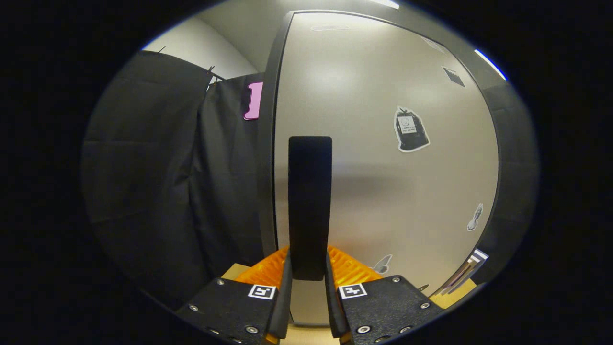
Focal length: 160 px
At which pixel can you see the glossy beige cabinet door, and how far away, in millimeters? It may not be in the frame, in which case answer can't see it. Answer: (383,192), 144 mm
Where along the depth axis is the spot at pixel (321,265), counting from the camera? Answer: Approx. 108 mm.
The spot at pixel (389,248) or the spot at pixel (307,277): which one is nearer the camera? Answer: The spot at pixel (307,277).
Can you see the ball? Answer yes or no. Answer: No.
